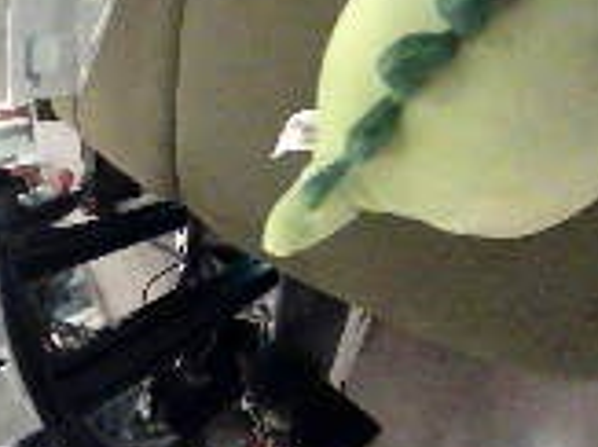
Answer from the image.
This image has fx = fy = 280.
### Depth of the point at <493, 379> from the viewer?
roughly 63.5 centimetres

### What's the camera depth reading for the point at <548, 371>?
roughly 16.1 centimetres

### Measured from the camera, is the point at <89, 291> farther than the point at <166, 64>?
yes

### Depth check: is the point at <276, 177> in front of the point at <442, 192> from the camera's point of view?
no

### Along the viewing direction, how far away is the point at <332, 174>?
roughly 8.9 centimetres

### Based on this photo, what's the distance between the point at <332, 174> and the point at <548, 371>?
roughly 25.0 centimetres

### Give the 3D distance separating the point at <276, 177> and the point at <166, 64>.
roughly 22.1 centimetres

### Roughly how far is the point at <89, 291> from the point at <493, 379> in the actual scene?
roughly 505.1 centimetres

